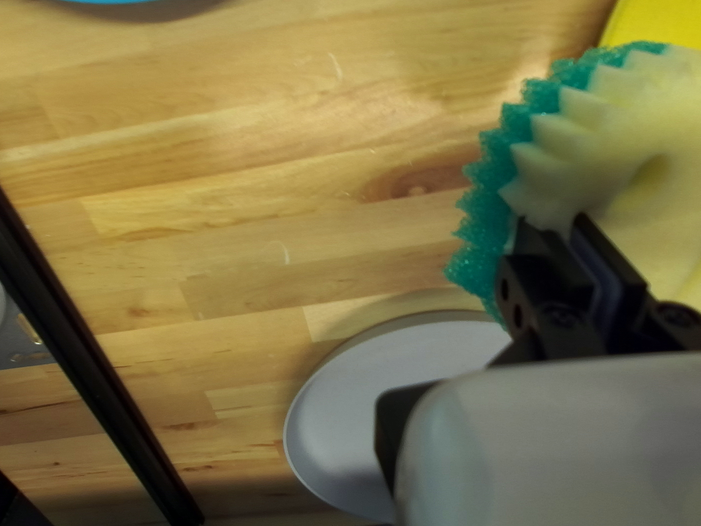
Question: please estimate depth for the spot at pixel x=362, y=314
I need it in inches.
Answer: 14.2

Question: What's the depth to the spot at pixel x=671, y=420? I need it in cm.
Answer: 7.0

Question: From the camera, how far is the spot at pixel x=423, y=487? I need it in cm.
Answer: 6.6

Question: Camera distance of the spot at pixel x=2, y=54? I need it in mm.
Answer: 254

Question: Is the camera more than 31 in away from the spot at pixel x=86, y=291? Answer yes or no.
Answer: no

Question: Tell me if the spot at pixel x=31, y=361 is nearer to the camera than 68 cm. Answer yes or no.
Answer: yes

